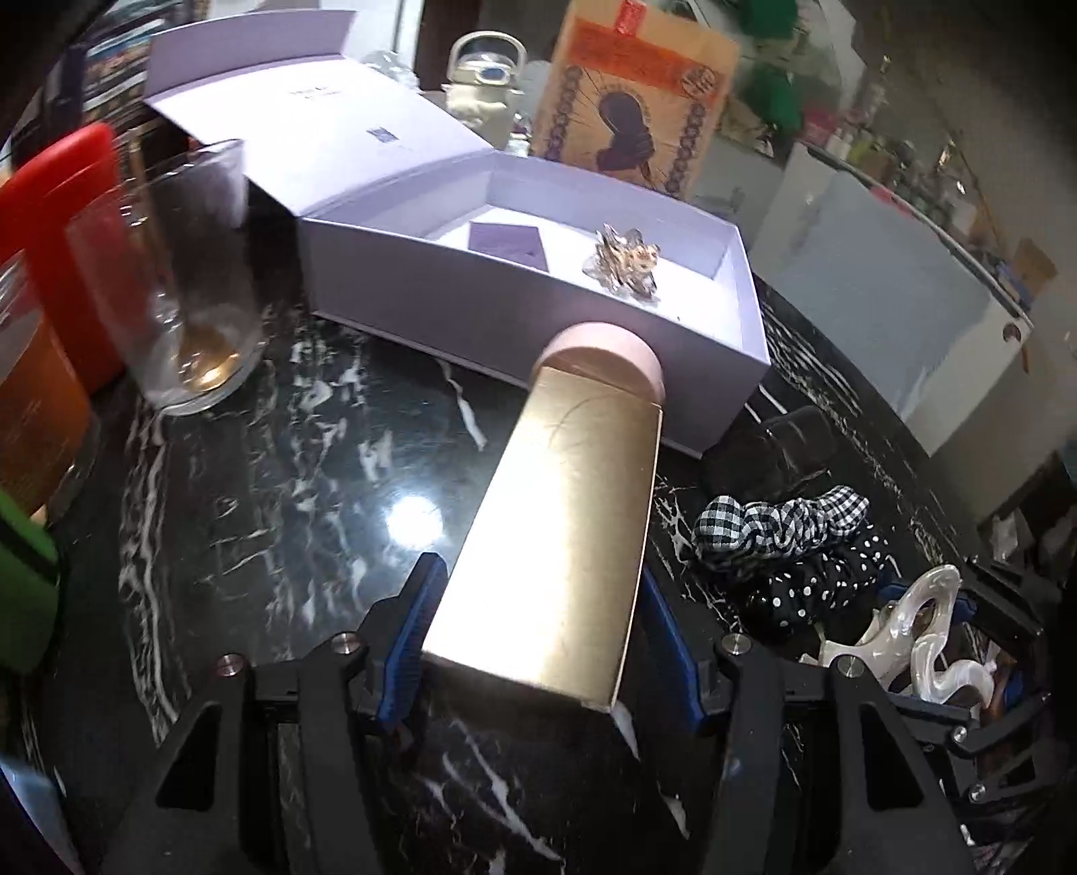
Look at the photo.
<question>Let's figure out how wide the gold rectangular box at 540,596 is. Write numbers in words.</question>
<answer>Forty-two millimetres.</answer>
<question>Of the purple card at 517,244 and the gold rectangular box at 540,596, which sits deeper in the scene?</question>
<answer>The purple card.</answer>
